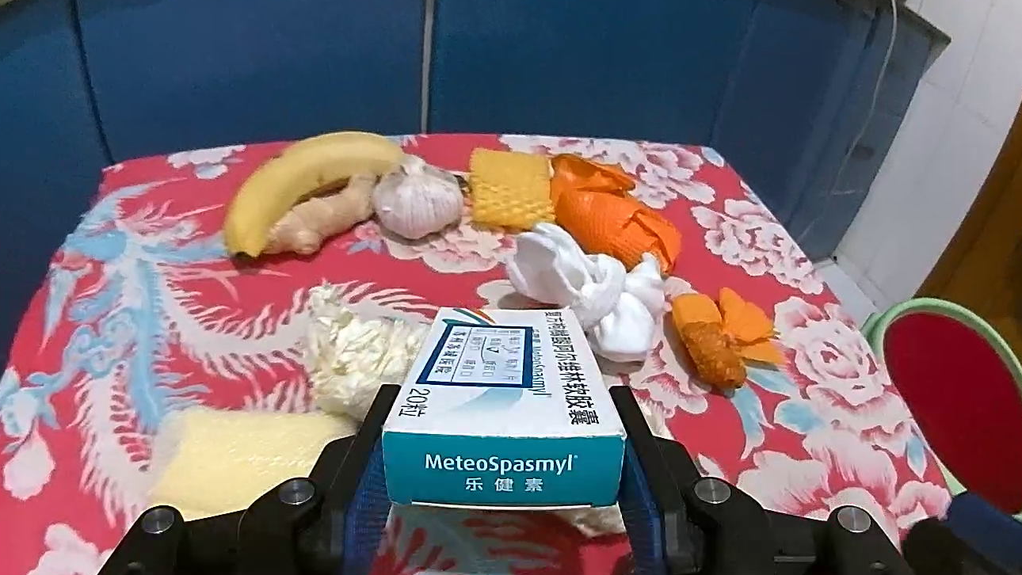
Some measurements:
How far apart, point to point, are the banana at <315, 163> and the teal-and-white box at <501, 416>? About 0.261 metres, straight-line.
How far should the jaws open to grab the garlic bulb at <417, 199>? Around 0.054 metres across.
